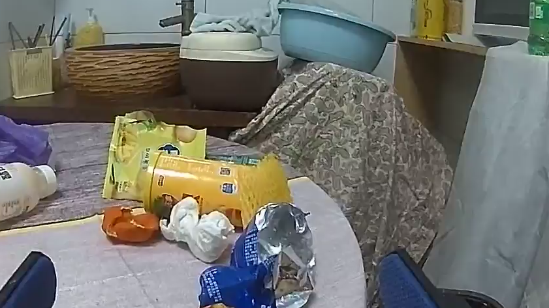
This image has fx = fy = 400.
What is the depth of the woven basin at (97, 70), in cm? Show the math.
Actual size ≈ 13.4 cm
Opposite edges: (121, 44), (124, 95)
Size in pixels = √((124 - 121)² + (95 - 44)²) = 51 px
Depth = focal length · actual size / size in pixels = 400 · 13.4 / 51 = 105.1 cm
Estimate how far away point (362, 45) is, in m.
0.97
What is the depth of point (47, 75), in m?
1.19
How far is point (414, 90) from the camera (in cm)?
132.1
